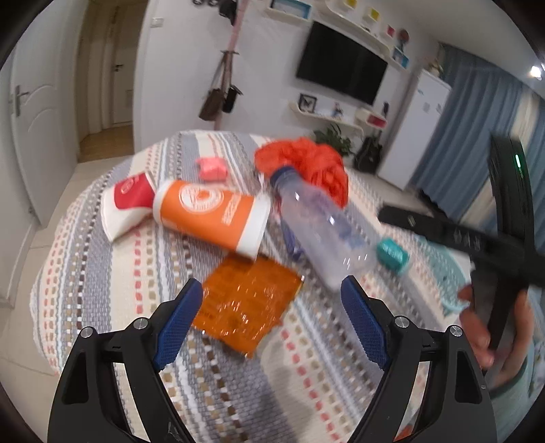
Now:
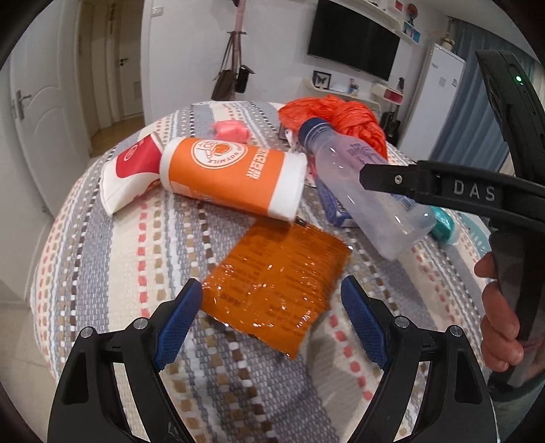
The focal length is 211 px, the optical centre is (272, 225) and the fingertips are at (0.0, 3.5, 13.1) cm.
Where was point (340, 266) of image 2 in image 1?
[293, 293]
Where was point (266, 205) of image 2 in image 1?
[235, 245]
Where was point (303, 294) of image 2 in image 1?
[261, 313]
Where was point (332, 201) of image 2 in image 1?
[292, 238]
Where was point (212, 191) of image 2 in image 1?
[194, 230]
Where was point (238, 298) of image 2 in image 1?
[212, 313]
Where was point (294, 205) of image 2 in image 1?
[257, 246]
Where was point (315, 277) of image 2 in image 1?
[272, 300]
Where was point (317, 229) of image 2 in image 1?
[276, 263]
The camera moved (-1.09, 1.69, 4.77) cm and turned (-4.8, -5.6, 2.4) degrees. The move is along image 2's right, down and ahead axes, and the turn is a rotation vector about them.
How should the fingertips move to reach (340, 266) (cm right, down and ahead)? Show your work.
In image 1: (293, 293)
Lens distortion: too large to triangulate
Estimated depth ≈ 15.8 cm
Right of the camera ≈ 5.4 cm
Down from the camera ≈ 3.3 cm
Offset = (right, down, depth) − fingertips = (5.4, 3.3, 15.8) − (0.0, 3.5, 13.1) = (5.4, -0.2, 2.7) cm
If I closed now, would that point be between the fingertips? no
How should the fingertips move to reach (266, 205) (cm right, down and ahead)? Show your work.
In image 1: (235, 245)
Lens distortion: small
Corrected for the turn = (235, 245) rotated by (4.8, 5.6, -2.4) degrees = (257, 228)
Disparity in y = 228 − 205 = 23 px
Pixels from centre = 228 − 225 = 3 px
Depth = (focal length × move down − pixels from centre × move ahead) / disparity = (211 × 1.69 − 3 × 4.77) / 23 = (356.59 − 14.31) / 23 = 342.28 / 23 = 14.9 cm
Right of the camera = (x − centre x) × depth / focal length = (266 − 272) × 14.9 / 211 = -0.4 cm
Down from the camera = (y − centre y) × depth / focal length = (205 − 225) × 14.9 / 211 = -1.4 cm
Offset = (right, down, depth) − fingertips = (-0.4, -1.4, 14.9) − (0.0, 3.5, 13.1) = (-0.4, -4.9, 1.8) cm
If I closed now, would that point be between the fingertips? no
